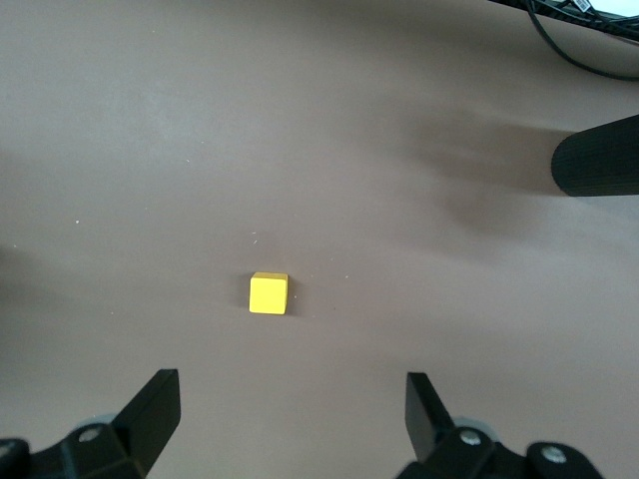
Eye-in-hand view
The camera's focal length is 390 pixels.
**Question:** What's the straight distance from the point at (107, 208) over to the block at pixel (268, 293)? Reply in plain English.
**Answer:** Around 27.8 centimetres.

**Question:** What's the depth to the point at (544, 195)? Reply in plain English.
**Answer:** The depth is 57.7 centimetres.

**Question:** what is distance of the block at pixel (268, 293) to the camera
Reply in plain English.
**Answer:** Roughly 53.7 centimetres from the viewpoint.

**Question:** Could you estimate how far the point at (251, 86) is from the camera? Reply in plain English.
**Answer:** 55.9 centimetres from the camera.

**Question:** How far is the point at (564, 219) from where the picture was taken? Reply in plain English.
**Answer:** About 58.0 centimetres from the camera.

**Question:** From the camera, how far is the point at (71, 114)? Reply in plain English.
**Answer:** Roughly 56.1 centimetres from the viewpoint.

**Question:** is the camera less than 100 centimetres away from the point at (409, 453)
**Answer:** yes

